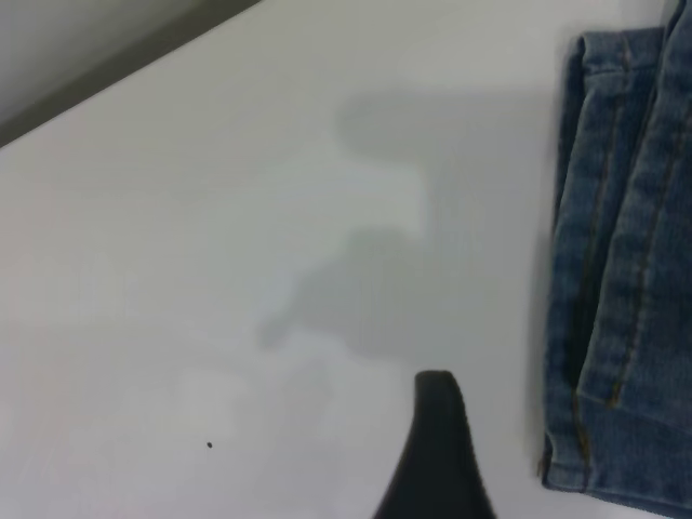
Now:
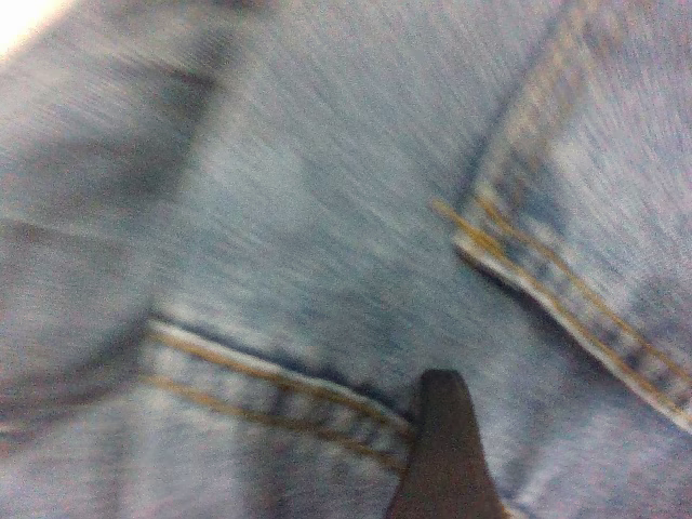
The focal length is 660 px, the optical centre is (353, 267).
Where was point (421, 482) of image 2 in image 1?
on the gripper
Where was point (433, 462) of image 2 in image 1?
on the gripper
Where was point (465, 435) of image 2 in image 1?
on the gripper
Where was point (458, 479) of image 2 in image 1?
on the gripper
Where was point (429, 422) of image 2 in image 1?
on the gripper
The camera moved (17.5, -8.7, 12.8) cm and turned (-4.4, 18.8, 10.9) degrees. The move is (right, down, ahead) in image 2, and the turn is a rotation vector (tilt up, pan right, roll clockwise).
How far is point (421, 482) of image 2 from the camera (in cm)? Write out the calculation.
Same point in image 1: it moves with the camera, so can't triangulate
Estimated depth ≈ 8.9 cm
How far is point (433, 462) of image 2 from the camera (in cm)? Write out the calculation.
Same point in image 1: it moves with the camera, so can't triangulate
Estimated depth ≈ 9.4 cm
